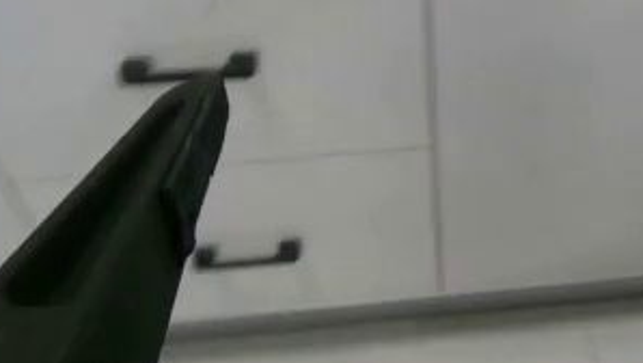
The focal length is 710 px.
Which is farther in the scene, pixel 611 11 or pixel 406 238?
pixel 406 238

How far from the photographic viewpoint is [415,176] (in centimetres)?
63.3

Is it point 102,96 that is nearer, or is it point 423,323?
point 102,96

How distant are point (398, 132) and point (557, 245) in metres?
0.222

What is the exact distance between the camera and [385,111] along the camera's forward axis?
58.5 centimetres

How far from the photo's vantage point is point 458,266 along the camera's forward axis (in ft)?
2.342

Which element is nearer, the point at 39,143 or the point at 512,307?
the point at 39,143

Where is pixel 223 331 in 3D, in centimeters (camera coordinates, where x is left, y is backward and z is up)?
(10.7, -85.2, -17.0)

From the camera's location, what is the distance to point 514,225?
2.204 feet

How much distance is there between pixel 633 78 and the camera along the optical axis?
0.553 m

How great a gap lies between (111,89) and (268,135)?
0.125 metres

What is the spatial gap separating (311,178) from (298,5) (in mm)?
170

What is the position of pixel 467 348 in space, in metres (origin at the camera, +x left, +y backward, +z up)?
(-0.168, -0.807, -0.192)

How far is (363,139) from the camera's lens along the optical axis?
0.606 meters

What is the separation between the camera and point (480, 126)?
59.2 cm

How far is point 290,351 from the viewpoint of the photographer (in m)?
0.841

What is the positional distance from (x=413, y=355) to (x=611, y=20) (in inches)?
17.91

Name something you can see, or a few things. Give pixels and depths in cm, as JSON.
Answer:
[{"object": "drawers", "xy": [149, 42], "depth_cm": 55.3}]
